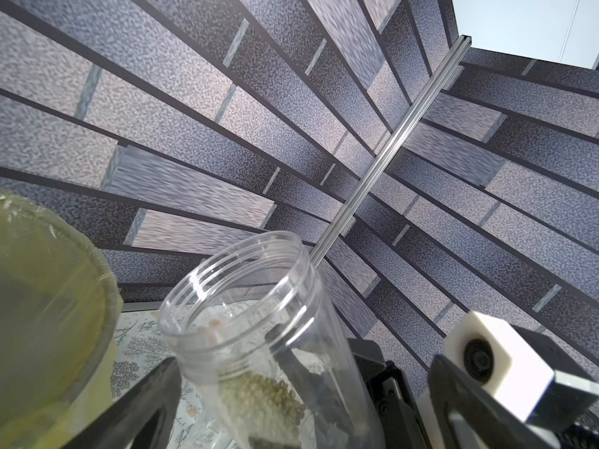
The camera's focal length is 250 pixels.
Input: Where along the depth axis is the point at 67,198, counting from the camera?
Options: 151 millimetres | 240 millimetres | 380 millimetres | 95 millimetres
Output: 380 millimetres
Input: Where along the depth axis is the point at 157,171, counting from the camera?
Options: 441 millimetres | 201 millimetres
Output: 441 millimetres
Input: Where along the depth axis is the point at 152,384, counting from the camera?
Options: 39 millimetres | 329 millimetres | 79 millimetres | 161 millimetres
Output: 79 millimetres
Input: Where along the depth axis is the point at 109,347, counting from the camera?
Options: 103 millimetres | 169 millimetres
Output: 169 millimetres
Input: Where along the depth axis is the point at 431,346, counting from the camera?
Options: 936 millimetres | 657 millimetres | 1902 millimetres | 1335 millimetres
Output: 657 millimetres
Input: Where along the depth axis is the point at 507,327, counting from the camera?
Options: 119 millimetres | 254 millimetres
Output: 119 millimetres
